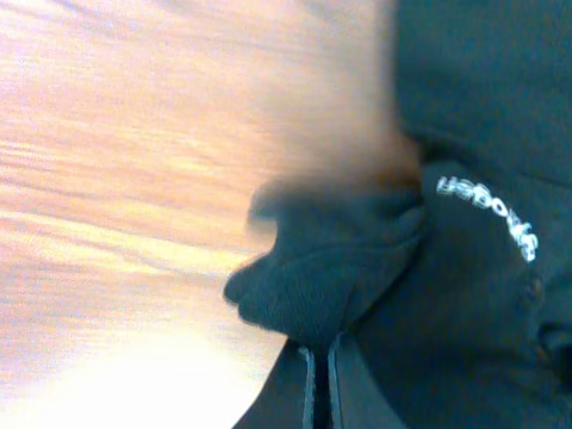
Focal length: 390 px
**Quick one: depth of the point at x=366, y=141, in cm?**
Somewhere near 31.0 centimeters.

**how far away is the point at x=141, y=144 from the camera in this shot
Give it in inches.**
Its depth is about 12.1 inches.

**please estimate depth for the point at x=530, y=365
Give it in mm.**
Maybe 242 millimeters.

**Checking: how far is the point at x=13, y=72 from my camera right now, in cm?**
That's 32.4 centimeters.

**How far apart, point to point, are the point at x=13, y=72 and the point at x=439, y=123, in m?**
Around 0.340 meters.

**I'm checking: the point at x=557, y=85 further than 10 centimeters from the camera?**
yes

